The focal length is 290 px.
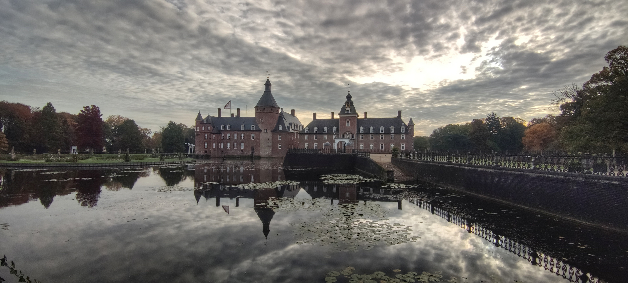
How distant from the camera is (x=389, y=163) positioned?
28.8 metres

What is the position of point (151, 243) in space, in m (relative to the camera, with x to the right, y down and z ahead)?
(-4.07, 2.57, 7.39)

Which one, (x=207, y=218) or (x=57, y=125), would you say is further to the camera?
(x=57, y=125)

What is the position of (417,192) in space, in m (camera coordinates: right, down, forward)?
(5.67, 2.82, 16.12)

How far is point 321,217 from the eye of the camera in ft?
33.8

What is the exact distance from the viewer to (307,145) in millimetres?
64312

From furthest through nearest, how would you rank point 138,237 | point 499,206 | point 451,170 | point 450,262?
1. point 451,170
2. point 499,206
3. point 138,237
4. point 450,262

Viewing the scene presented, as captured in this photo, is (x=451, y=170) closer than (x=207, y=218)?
No

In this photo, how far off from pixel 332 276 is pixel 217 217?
19.5ft

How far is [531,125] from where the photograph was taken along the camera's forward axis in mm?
60250

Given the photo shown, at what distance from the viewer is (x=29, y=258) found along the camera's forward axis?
6.35m

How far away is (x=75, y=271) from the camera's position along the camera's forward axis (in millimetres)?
5742

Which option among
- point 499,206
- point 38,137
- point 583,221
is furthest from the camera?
point 38,137

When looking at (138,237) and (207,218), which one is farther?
(207,218)

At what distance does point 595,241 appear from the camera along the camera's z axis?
25.5 feet

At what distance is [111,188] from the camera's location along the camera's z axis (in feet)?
54.5

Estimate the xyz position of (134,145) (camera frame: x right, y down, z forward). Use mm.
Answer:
(-41146, 930, 67500)

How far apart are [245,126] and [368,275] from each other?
2425 inches

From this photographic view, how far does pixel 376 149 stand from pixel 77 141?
199 feet

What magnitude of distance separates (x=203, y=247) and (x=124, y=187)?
12929 millimetres

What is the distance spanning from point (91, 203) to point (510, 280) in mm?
14702

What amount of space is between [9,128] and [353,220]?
67.1m

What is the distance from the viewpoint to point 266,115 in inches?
2378
